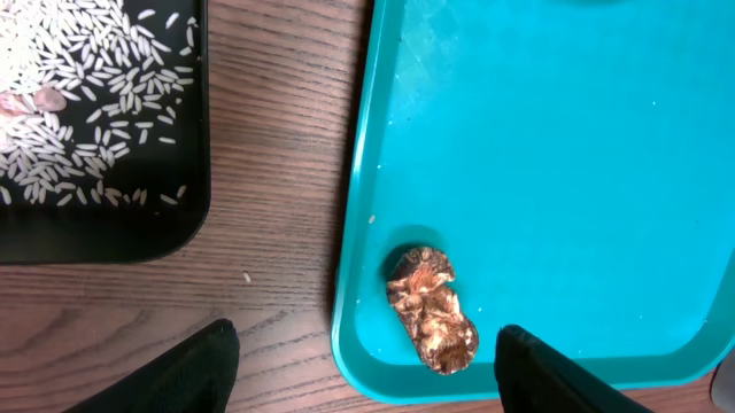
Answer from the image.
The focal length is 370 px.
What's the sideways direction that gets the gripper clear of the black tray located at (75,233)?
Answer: Right.
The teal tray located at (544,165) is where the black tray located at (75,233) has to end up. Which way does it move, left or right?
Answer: Right.
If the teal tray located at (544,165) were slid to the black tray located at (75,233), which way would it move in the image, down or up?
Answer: Down.
